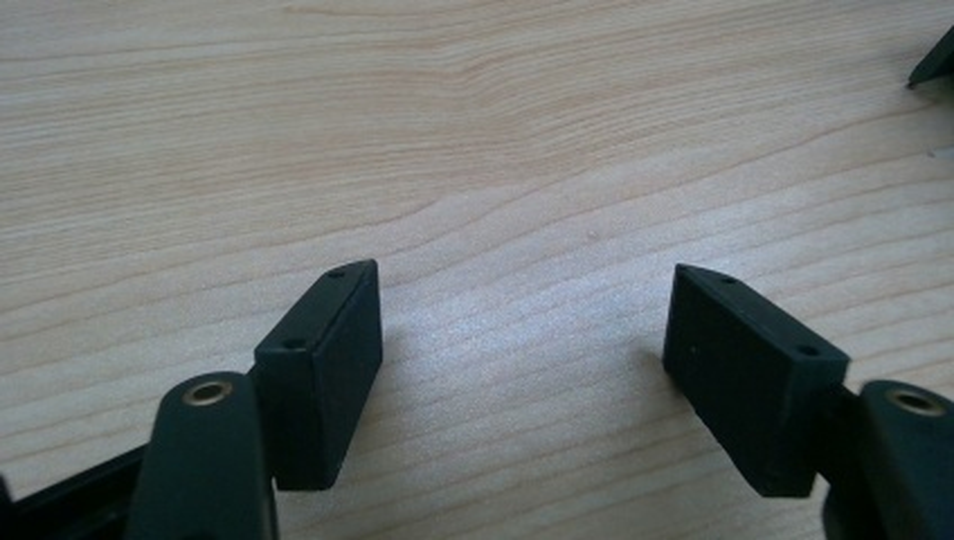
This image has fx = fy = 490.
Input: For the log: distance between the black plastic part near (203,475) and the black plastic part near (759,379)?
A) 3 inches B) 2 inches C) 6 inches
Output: A) 3 inches
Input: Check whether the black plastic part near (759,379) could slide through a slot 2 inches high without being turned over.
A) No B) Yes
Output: B) Yes
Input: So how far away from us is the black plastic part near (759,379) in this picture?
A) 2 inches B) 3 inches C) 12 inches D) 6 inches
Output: B) 3 inches
